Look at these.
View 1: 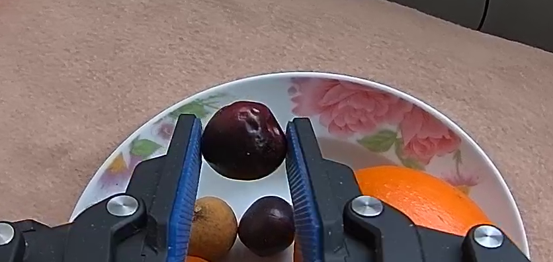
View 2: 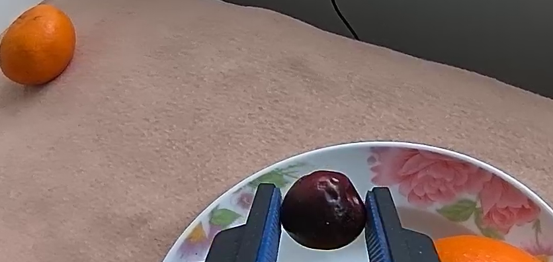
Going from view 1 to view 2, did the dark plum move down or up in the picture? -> down
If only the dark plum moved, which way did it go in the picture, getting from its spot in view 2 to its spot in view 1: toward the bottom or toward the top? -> toward the top
